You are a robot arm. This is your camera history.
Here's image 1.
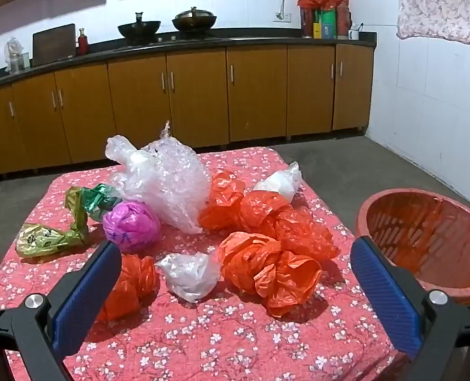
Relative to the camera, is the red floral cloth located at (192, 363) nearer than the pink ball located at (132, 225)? Yes
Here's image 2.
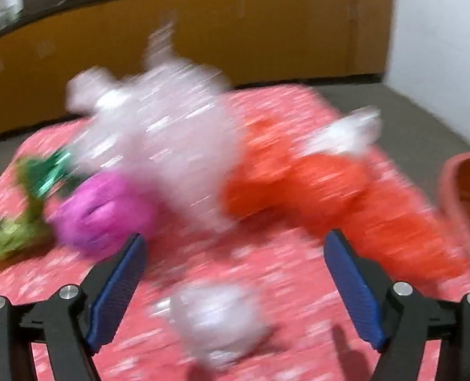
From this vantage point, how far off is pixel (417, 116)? 54.9 inches
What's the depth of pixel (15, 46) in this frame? 43.0 inches
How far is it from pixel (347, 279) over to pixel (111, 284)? 3.1 inches
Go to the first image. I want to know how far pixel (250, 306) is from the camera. 11.2 inches
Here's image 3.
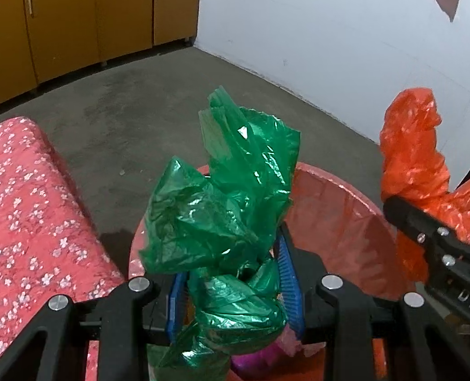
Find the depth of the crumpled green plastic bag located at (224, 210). 3.6 inches
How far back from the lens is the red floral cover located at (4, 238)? 8.1 inches
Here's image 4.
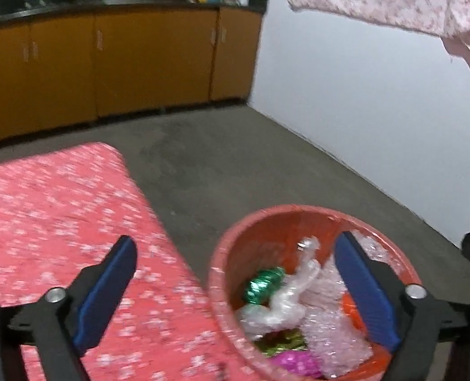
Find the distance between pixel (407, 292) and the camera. 2.8 inches
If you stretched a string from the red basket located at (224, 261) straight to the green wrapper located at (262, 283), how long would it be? 5.2 inches
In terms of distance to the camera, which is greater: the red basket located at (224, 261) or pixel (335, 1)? Pixel (335, 1)
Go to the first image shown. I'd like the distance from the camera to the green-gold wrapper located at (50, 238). 13.9 inches
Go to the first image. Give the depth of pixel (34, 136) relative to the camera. 59.5 inches
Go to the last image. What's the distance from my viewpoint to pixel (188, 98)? 69.8 inches
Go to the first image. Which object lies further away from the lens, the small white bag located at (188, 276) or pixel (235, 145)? Pixel (235, 145)
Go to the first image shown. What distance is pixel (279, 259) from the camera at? 11.0 inches
